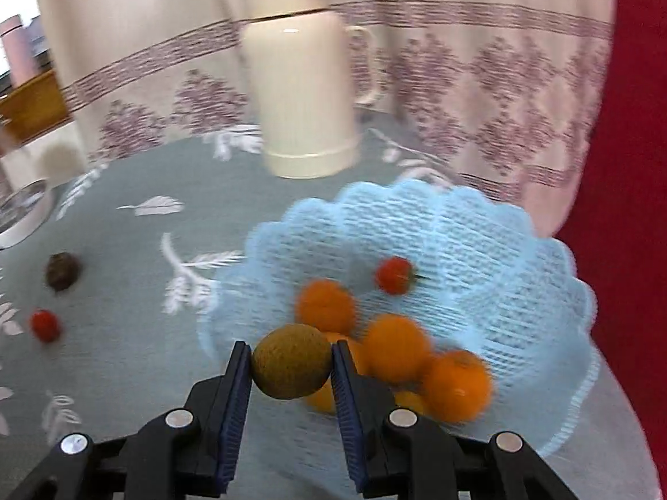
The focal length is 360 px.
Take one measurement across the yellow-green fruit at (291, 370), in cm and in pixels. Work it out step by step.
Physical span ≈ 2.5 cm
Edges: (291, 324), (291, 398)
Span in pixels = 398 - 324 = 74 px
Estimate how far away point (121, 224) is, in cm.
38.8
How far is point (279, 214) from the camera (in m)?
0.345
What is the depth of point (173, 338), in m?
0.250
